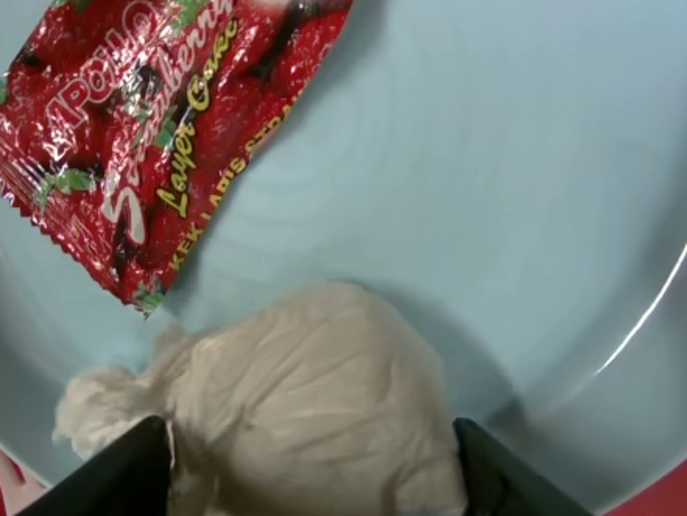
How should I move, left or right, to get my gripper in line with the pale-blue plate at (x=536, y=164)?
right
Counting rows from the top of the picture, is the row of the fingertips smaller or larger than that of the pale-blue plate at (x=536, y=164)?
larger
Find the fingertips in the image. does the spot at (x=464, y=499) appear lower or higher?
lower
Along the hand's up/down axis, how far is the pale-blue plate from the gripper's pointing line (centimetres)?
up: 4.7 cm
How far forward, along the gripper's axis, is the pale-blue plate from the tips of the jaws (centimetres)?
2.4 cm
